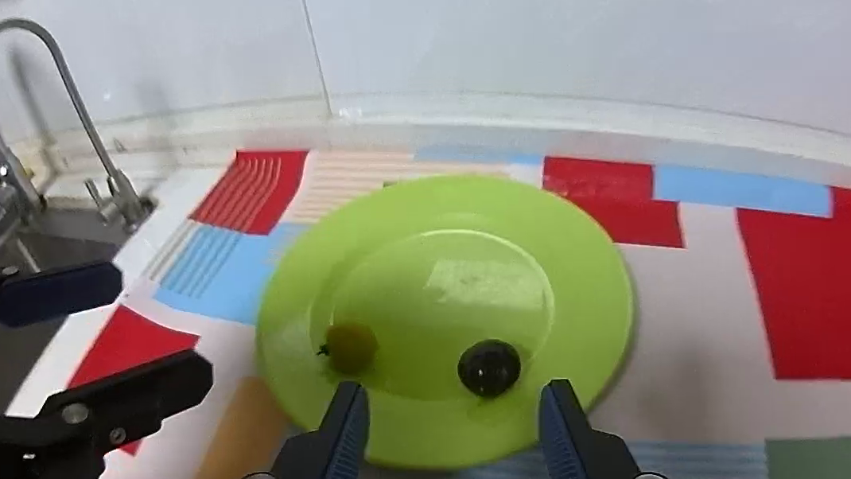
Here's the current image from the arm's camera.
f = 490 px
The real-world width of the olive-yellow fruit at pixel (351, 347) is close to 2.8 cm.
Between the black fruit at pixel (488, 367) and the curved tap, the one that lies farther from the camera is the curved tap.
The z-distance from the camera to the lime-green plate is 31.7 cm.
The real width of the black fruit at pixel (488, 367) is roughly 3.1 cm.
